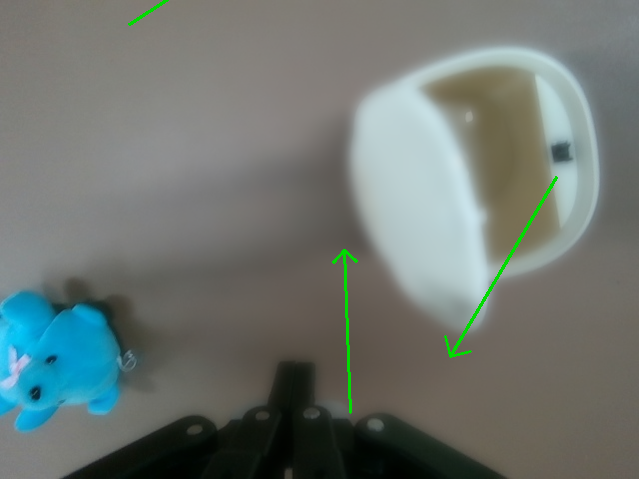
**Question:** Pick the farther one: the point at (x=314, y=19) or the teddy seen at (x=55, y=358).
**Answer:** The teddy seen at (x=55, y=358).

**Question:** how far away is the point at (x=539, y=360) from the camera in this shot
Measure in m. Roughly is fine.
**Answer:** 0.38 metres.

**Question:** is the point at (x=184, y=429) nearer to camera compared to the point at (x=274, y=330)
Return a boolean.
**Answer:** True

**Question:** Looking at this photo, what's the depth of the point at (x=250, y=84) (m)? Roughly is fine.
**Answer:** 0.37 metres.

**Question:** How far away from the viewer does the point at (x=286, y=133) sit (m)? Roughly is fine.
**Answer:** 0.38 metres.

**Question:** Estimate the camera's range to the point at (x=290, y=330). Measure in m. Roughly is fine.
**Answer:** 0.45 metres.

